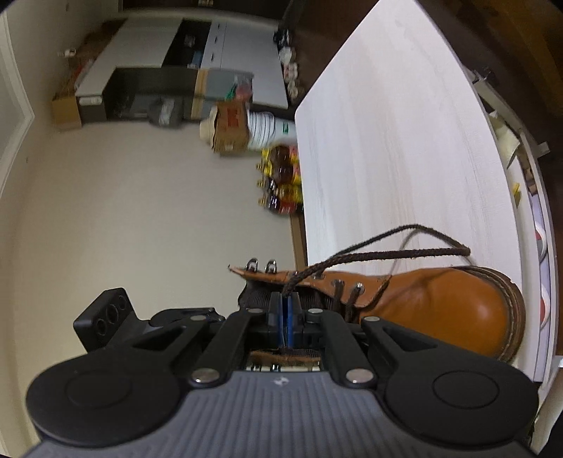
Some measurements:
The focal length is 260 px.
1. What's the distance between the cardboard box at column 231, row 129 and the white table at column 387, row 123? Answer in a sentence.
In the real scene, the cardboard box at column 231, row 129 and the white table at column 387, row 123 are separated by 1.70 m, point to point.
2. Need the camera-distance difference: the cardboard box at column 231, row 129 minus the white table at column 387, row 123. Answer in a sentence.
The cardboard box at column 231, row 129 sits deeper in the scene than the white table at column 387, row 123, by 1.48 m.
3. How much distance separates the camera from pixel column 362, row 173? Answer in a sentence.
The depth at pixel column 362, row 173 is 0.31 m.
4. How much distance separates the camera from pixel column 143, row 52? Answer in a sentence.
Pixel column 143, row 52 appears at a camera distance of 1.60 m.
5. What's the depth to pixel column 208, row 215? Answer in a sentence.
The estimated depth of pixel column 208, row 215 from the camera is 1.80 m.
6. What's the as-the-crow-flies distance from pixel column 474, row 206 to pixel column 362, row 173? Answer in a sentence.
A straight line from pixel column 474, row 206 to pixel column 362, row 173 would be 0.17 m long.
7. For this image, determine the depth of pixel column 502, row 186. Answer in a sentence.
Pixel column 502, row 186 sits 0.14 m from the camera.
